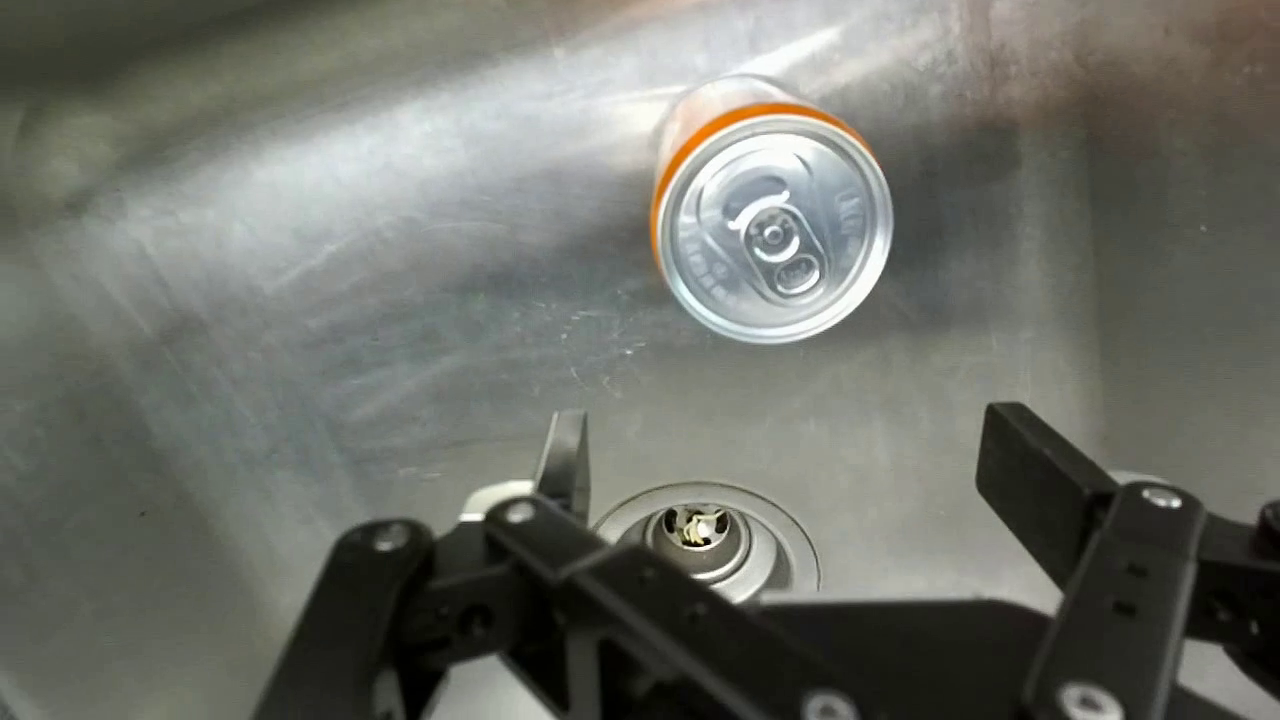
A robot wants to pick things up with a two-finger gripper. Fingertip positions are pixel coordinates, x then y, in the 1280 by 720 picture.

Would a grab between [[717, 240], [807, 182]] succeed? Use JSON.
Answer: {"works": false, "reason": "too_narrow"}

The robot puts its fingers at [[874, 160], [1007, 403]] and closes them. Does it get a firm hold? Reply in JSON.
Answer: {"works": false, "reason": "finger_hits_object"}

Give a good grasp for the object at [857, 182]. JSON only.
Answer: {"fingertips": [[631, 270], [892, 127]]}

